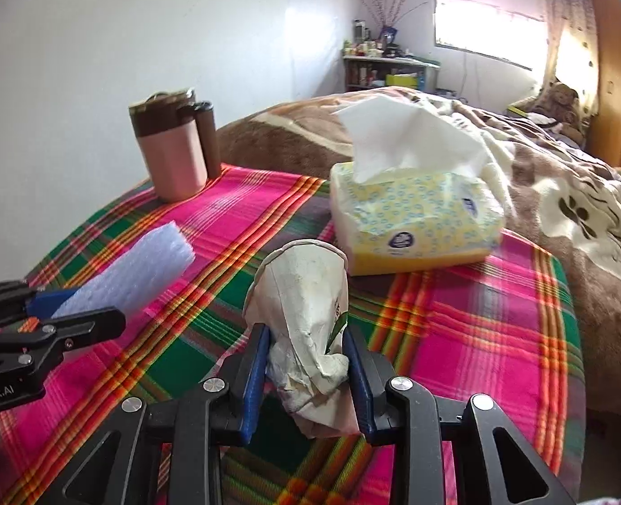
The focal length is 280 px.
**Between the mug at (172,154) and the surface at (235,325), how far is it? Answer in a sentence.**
The direct distance between the surface at (235,325) and the mug at (172,154) works out to 22.3cm.

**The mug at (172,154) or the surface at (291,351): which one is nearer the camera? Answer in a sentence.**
Between the surface at (291,351) and the mug at (172,154), the nearer to the camera turns out to be the surface at (291,351).

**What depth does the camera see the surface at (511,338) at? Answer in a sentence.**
From the viewpoint of this photo, the surface at (511,338) is 15.3cm away.

